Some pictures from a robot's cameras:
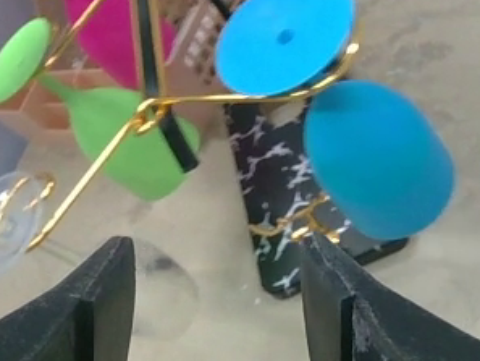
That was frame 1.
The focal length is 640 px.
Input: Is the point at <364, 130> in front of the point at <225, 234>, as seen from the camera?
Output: yes
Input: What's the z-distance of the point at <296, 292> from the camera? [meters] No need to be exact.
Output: 0.58 m
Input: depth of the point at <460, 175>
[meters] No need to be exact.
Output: 0.56 m
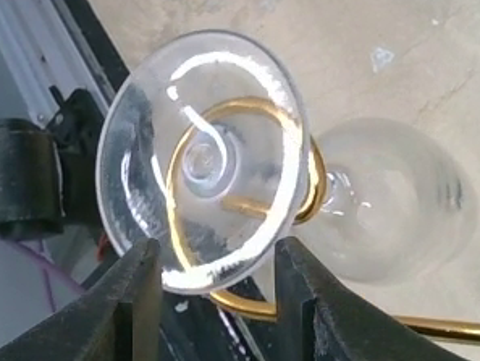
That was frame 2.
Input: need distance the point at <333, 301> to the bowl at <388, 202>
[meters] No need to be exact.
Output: 0.33 m
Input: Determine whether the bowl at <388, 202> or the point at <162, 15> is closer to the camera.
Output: the bowl at <388, 202>
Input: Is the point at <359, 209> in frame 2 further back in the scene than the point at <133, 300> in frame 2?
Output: yes
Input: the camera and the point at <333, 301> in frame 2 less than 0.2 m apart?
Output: yes
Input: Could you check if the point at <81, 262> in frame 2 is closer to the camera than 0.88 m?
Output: yes
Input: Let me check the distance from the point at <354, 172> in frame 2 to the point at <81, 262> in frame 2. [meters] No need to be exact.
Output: 0.29 m
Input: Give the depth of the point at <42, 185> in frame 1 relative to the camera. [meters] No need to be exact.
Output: 0.38 m
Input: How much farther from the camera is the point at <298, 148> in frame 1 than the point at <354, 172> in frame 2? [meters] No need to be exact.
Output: 0.21 m
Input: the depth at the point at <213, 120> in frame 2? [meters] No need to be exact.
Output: 0.16 m
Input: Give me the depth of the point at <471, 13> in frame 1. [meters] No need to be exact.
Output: 0.64 m
